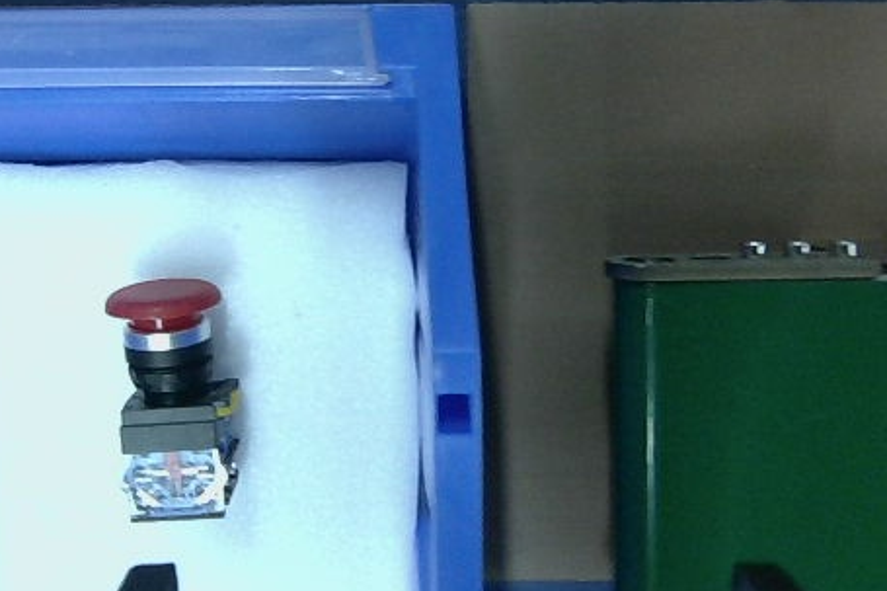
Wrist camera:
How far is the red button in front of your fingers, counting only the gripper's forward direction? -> 0.132m
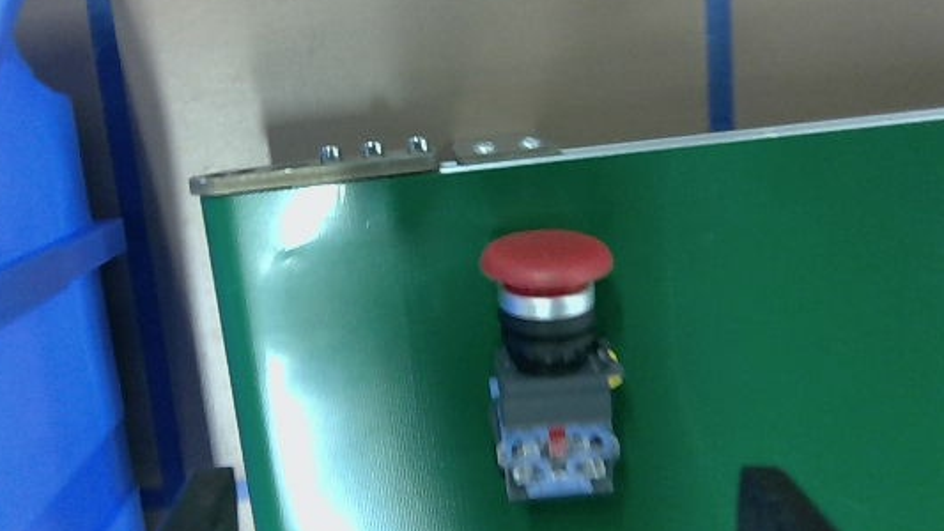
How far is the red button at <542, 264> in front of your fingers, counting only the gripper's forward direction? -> 0.096m
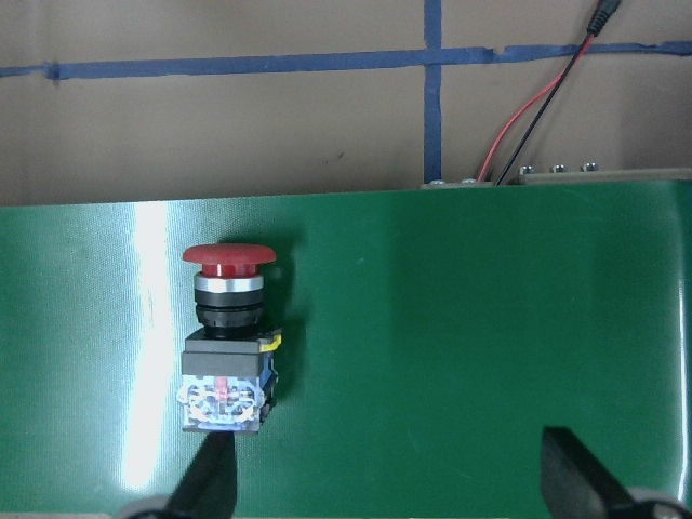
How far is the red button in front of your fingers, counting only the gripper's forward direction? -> 0.061m
